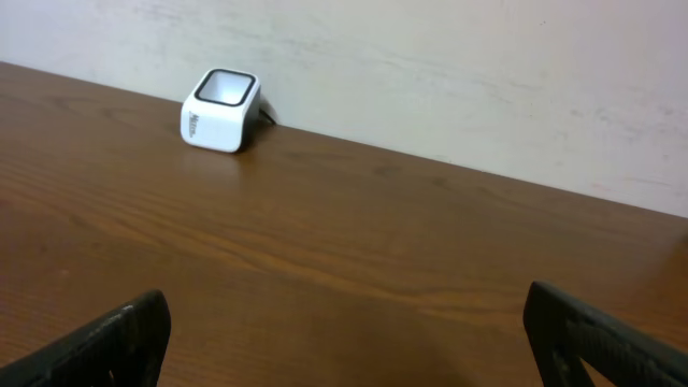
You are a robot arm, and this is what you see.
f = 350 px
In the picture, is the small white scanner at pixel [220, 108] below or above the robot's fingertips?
Above
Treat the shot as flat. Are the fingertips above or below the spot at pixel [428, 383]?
Above
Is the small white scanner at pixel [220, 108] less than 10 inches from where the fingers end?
No
